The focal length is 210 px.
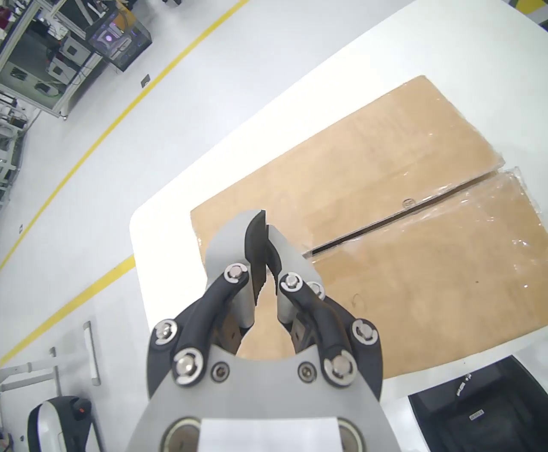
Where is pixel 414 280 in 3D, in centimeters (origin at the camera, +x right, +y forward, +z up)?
(11.6, 15.5, -4.0)

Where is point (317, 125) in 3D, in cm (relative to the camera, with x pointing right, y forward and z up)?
(10.0, 39.3, 20.0)

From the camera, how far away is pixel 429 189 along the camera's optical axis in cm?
16.6

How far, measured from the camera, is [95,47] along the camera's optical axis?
5.884ft

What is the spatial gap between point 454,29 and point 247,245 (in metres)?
0.555

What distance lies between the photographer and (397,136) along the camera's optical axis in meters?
0.184

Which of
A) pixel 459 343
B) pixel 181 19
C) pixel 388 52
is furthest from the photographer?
pixel 181 19

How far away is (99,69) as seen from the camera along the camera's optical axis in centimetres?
232.9

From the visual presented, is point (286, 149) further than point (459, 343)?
Yes

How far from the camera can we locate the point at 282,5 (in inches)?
53.13

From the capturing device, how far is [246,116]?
50.49 inches

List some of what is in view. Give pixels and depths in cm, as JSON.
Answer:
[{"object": "box", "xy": [385, 206], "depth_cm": 17.6}]

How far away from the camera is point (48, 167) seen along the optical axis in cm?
242.3

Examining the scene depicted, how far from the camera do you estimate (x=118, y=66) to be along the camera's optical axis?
6.546ft

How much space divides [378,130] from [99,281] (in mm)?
2054

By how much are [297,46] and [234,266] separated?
5.381 ft

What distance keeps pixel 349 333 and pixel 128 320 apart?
5.671ft
